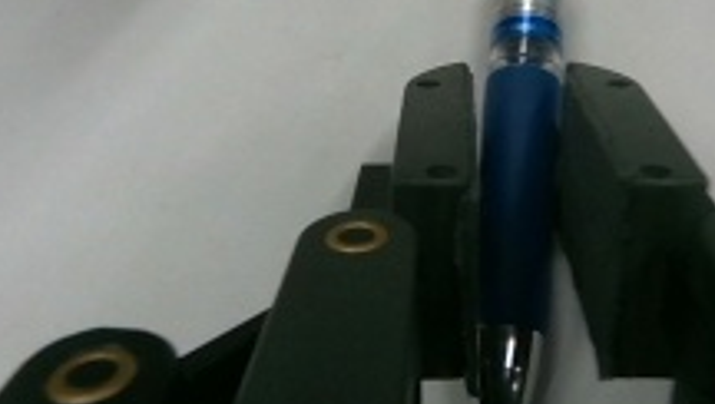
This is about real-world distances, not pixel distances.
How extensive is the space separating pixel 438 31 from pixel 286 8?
2.7cm

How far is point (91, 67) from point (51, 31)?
11 mm

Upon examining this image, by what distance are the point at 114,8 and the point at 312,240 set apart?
0.257 ft

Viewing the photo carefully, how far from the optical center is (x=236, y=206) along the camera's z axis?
11.3 cm

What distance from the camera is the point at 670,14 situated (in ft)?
0.378

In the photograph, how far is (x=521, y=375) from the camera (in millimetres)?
87

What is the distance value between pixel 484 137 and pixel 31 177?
0.234 feet

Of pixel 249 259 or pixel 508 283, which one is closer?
pixel 508 283

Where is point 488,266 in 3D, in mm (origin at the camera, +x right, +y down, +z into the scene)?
(17, 8, 89)

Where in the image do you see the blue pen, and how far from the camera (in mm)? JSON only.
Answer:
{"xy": [518, 213], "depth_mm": 90}

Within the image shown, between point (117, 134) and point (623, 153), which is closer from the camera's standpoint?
point (623, 153)

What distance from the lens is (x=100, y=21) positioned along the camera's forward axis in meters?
0.130

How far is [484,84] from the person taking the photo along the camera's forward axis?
101mm

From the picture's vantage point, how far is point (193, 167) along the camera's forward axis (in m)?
0.116

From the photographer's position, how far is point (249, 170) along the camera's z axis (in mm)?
115

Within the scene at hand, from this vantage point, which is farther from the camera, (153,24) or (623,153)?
(153,24)

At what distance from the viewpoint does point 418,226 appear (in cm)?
7.8

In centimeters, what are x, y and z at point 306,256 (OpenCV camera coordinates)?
(-0.5, 0.5, 7.1)
